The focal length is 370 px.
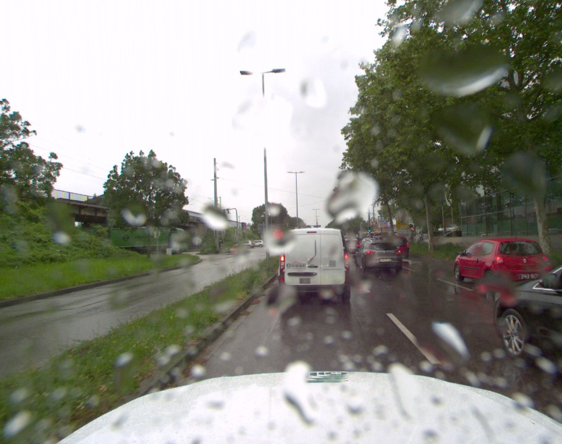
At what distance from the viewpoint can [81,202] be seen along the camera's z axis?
45.9 m

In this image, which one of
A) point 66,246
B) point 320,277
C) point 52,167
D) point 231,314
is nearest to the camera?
point 231,314

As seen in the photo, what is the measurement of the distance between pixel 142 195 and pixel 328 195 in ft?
80.8

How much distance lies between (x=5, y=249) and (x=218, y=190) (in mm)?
31614

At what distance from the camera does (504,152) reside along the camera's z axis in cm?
1441

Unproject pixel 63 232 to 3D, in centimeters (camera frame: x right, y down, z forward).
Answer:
(-1716, 88, 3084)

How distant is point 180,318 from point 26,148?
48.1ft

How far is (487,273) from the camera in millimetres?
9924

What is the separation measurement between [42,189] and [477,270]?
20237mm

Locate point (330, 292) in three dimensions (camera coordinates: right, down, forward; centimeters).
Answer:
(117, 161, 834)

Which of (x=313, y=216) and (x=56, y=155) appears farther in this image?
(x=56, y=155)

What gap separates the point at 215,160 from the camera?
170ft

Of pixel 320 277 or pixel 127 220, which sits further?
pixel 127 220

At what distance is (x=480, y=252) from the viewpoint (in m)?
10.5

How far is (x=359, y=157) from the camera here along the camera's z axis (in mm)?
29923

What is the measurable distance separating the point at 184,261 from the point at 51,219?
12826 millimetres

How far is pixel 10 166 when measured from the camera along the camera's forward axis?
15.3 meters

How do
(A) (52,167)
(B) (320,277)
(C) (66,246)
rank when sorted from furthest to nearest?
(C) (66,246) > (A) (52,167) > (B) (320,277)

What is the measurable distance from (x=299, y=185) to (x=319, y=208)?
0.72 metres

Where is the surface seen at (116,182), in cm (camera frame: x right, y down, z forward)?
(-1265, -297, 2978)

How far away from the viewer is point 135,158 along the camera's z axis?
101 ft

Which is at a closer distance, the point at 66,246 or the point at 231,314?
the point at 231,314

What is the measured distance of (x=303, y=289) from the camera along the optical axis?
27.2 feet
